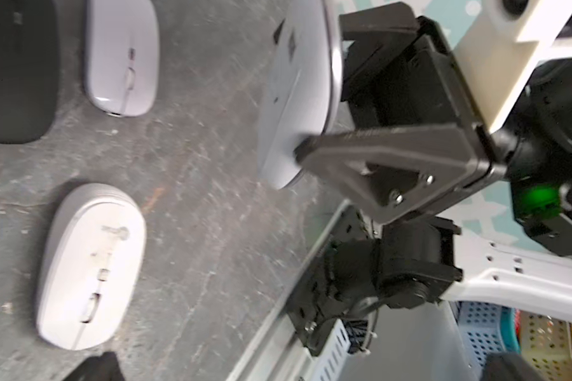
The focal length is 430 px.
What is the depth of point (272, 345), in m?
0.42
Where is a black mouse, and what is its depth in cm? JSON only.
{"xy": [6, 30], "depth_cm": 26.0}
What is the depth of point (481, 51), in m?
0.22
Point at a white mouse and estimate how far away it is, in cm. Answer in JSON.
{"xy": [95, 241], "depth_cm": 27.0}
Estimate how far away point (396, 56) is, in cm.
24.9
